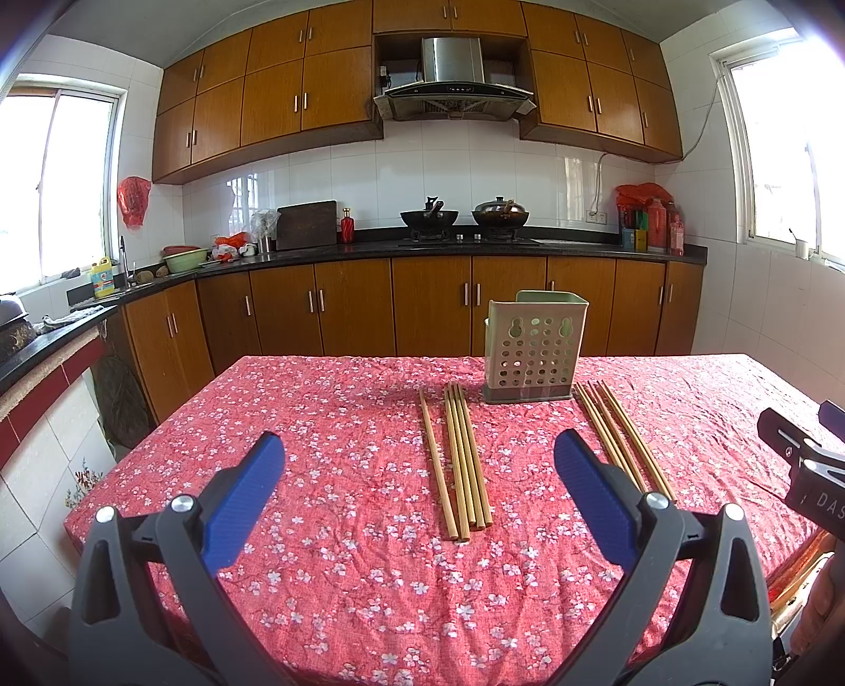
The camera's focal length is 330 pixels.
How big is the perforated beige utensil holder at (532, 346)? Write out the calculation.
Actual size ≈ 15.7 cm
Opposite edges: (534, 401), (537, 290)
Size in pixels = √((537 − 534)² + (401 − 290)²) = 111 px
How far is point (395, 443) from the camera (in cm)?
36.1
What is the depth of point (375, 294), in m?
1.555
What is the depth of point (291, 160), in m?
1.827
